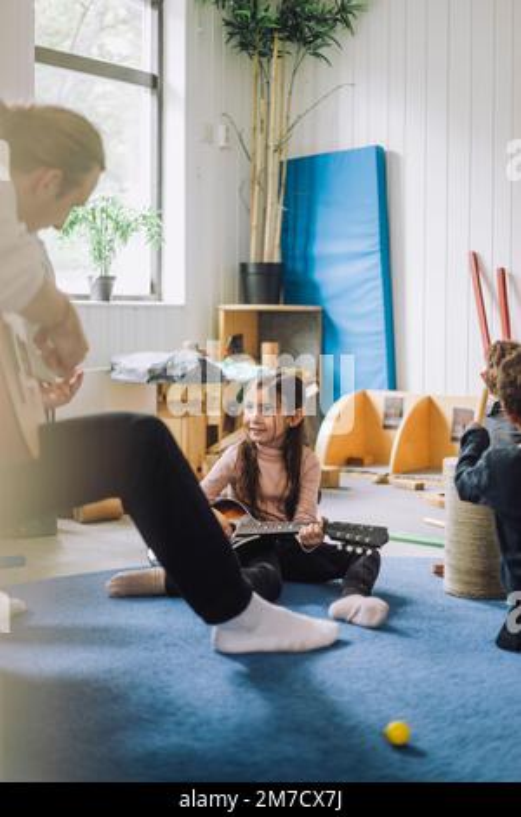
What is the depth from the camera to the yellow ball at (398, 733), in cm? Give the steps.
Edges: (383, 733), (410, 733)
Physical size parallel to the image plane ≈ 3.5 cm
Apparent size = 410 - 383 = 27 px
Focal length ≈ 1020 px
Depth = focal length · physical size / apparent size = 1020 · 3.5 / 27 = 132.2 cm
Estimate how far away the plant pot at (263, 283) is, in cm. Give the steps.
Edges: (240, 283), (282, 283)
Physical size parallel to the image plane ≈ 17.7 cm
Apparent size = 282 - 240 = 42 px
Depth = focal length · physical size / apparent size = 1020 · 17.7 / 42 = 429.9 cm
